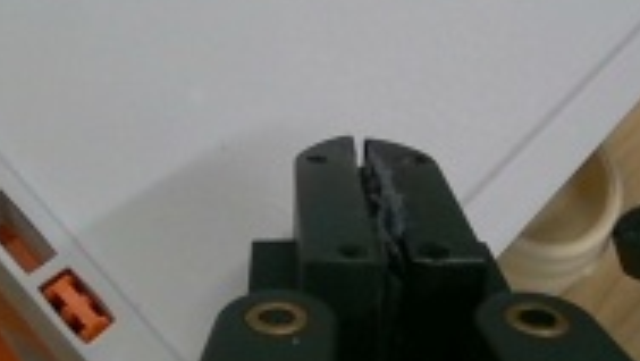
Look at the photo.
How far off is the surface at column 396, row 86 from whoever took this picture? approximately 13.4 cm
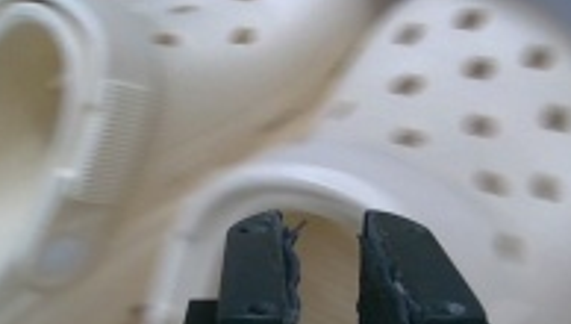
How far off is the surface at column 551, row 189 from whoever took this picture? approximately 16.6 cm
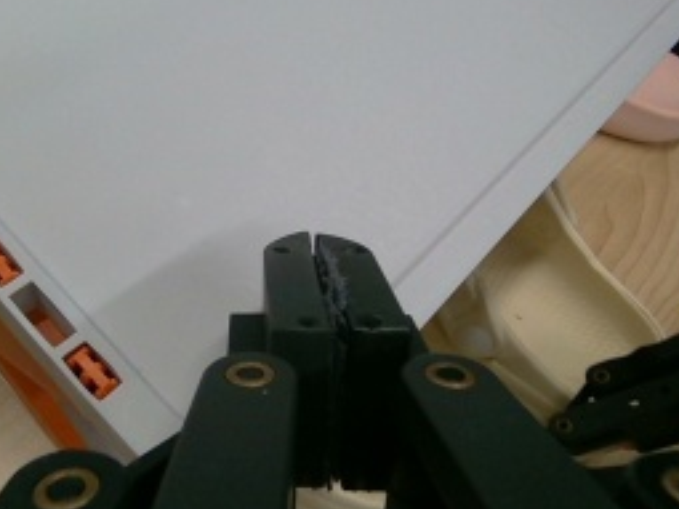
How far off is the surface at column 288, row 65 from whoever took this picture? approximately 14.5 cm
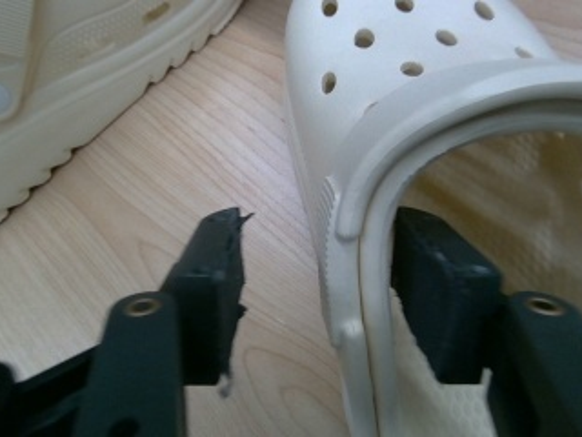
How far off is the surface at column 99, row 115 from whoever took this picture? approximately 21.8 cm
